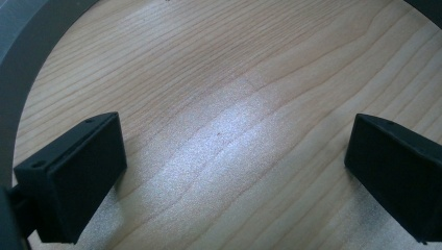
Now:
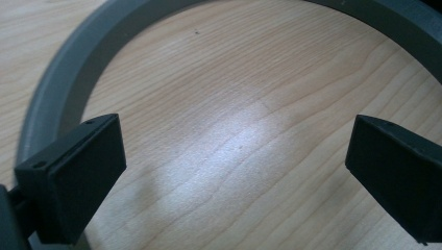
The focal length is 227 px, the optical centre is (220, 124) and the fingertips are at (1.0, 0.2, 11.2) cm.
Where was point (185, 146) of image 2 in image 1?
[151, 134]
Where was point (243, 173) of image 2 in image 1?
[221, 165]
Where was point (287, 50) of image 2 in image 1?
[275, 16]
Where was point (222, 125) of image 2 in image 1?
[196, 107]
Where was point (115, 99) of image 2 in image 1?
[66, 81]
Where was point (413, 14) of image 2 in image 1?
out of view
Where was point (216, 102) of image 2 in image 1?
[189, 80]
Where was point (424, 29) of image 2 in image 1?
out of view
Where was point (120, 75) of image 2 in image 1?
[73, 52]
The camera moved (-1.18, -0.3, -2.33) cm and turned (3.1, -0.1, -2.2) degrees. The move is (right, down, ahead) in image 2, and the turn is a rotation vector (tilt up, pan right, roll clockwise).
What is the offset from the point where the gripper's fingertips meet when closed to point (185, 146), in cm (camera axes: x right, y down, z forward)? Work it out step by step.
In image 1: (151, 134)
Lens distortion: small
Without the rotation = (151, 134) rotated by (-3.1, 0.1, 2.2) degrees = (151, 144)
Shift in x = 151 − 185 = -34 px
Pixels from centre = 151 − 220 = -69 px
Depth = (focal length × move right − pixels from centre × move ahead) / shift = (227 × (-1.18) − (-69) × (-2.33)) / (-34) = (-267.86 − 160.77) / (-34) = -428.63 / (-34) = 12.6 cm
Right of the camera = (x − centre x) × depth / focal length = (185 − 220) × 12.6 / 227 = -1.9 cm
Down from the camera = (y − centre y) × depth / focal length = (146 − 124) × 12.6 / 227 = 1.2 cm
Offset = (right, down, depth) − fingertips = (-1.9, 1.2, 12.6) − (1.0, 0.2, 11.2) = (-2.9, 1.0, 1.4) cm
If I closed now, would that point be between the fingertips? maybe
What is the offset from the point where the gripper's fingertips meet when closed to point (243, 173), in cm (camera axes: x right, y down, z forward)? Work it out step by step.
In image 1: (221, 165)
Lens distortion: small
Without the rotation = (221, 165) rotated by (-3.1, 0.1, 2.2) degrees = (220, 178)
Shift in x = 220 − 243 = -23 px
Pixels from centre = 220 − 220 = 0 px
Depth = (focal length × move right − pixels from centre × move ahead) / shift = (227 × (-1.18) − 0 × (-2.33)) / (-23) = (-267.86 − 0) / (-23) = -267.86 / (-23) = 11.6 cm
Right of the camera = (x − centre x) × depth / focal length = (243 − 220) × 11.6 / 227 = 1.2 cm
Down from the camera = (y − centre y) × depth / focal length = (173 − 124) × 11.6 / 227 = 2.5 cm
Offset = (right, down, depth) − fingertips = (1.2, 2.5, 11.6) − (1.0, 0.2, 11.2) = (0.2, 2.3, 0.4) cm
If I closed now, would that point be between the fingertips? no
